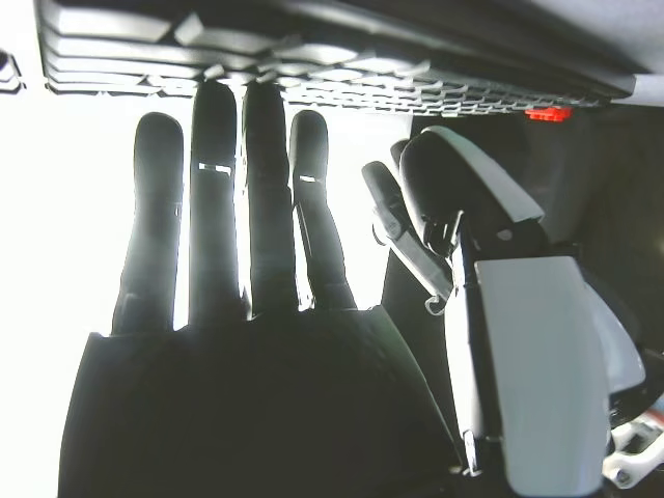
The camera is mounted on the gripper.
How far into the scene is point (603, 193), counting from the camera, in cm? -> The depth is 48.7 centimetres.
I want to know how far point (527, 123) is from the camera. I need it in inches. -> It's 21.1 inches away.
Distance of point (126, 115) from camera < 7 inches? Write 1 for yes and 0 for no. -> 0
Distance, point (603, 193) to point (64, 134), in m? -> The distance is about 0.678 metres.
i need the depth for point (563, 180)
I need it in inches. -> Around 20.2 inches.
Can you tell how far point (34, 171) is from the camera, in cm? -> I'd say 26.5 centimetres.
